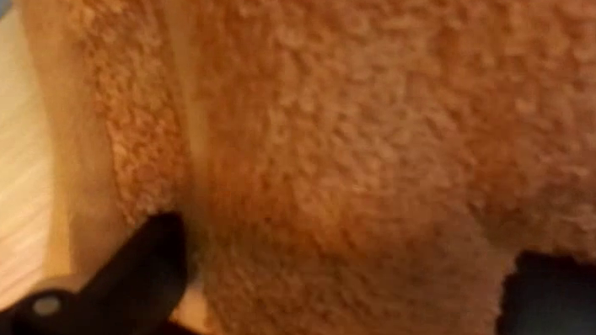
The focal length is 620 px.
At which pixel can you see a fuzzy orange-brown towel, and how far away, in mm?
(365, 94), 114 mm

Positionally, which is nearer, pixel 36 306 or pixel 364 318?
pixel 36 306

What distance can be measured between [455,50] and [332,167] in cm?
3.1

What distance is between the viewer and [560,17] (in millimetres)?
107

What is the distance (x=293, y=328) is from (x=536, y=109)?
0.221 ft

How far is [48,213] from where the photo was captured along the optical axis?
15.3 centimetres

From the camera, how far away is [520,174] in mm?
120

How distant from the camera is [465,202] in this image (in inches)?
4.85

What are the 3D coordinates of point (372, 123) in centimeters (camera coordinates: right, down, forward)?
(1.3, -0.8, 11.6)

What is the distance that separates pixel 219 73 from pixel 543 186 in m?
0.064

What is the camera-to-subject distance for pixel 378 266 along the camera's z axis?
0.428ft

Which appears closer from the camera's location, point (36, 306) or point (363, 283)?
point (36, 306)

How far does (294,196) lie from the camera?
0.125m

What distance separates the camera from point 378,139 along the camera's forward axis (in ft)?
0.386

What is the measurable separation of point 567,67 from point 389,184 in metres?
0.037

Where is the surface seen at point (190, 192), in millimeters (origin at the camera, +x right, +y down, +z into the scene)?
(-23, 5, 130)

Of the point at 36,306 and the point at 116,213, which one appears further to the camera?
the point at 116,213

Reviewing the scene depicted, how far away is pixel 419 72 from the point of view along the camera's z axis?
112mm
